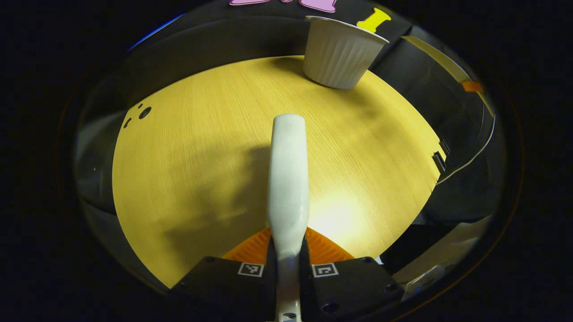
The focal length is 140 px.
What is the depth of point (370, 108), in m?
0.30
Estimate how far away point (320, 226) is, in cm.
18.7
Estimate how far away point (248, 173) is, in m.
0.20
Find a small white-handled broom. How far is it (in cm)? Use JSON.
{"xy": [288, 188], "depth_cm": 10.4}
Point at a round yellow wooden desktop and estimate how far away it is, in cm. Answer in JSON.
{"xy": [188, 147], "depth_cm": 20.3}
